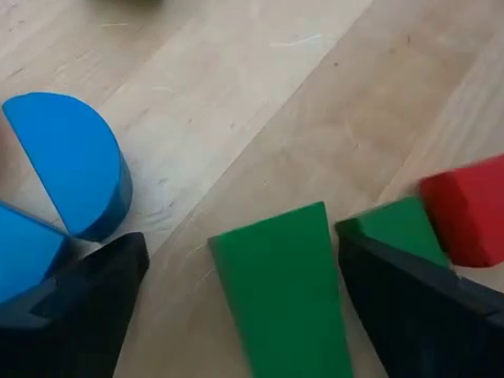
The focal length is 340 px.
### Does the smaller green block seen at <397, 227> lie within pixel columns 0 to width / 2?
no

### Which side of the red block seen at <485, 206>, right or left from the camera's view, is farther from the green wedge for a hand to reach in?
right

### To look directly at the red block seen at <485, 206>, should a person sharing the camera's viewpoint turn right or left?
right

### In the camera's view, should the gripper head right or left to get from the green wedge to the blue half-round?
left

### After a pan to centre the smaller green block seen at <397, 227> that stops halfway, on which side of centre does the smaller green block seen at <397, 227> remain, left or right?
right

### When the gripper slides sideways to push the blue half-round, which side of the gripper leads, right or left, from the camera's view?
left

